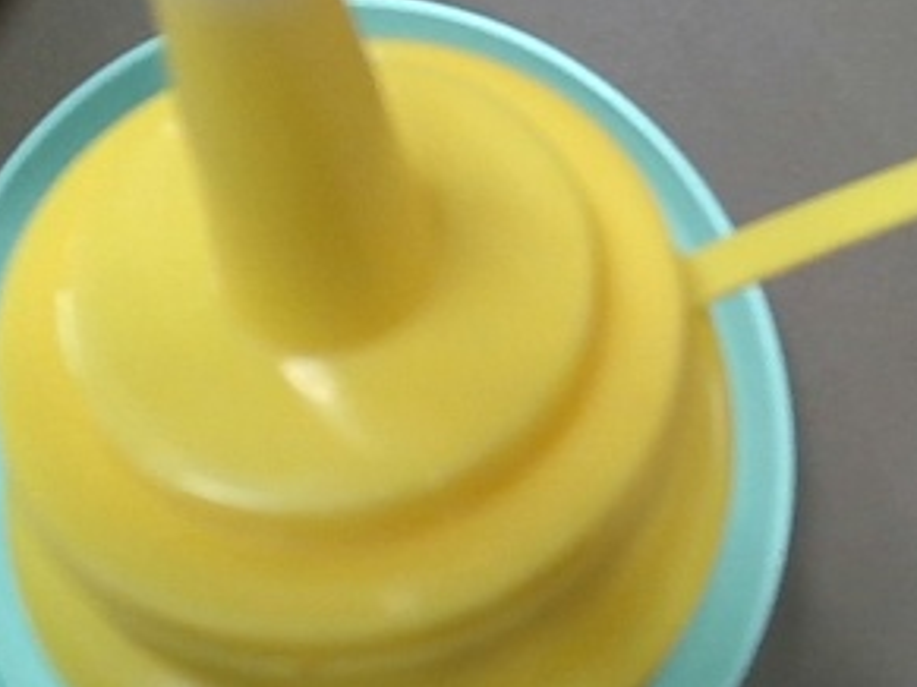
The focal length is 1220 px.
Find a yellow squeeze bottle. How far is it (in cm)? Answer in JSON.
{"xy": [357, 382], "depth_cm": 6.5}
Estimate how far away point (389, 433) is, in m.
0.065
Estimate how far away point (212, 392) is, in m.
0.065
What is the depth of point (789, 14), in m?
0.277
